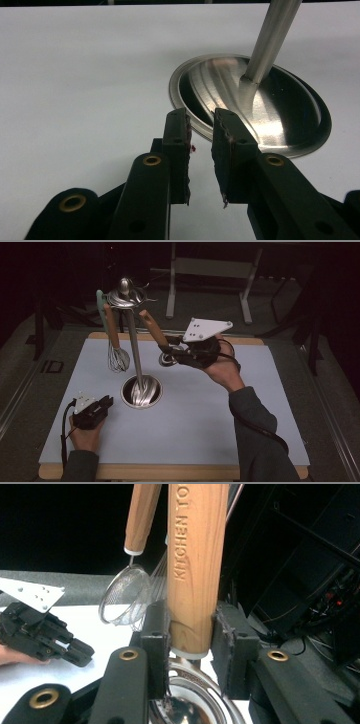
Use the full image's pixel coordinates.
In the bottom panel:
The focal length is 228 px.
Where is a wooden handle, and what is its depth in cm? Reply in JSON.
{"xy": [196, 563], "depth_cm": 8.8}
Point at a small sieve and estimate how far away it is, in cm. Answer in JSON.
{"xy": [124, 596], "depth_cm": 21.1}
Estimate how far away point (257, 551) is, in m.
1.545
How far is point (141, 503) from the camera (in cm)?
16.6
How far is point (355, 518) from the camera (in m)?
1.149
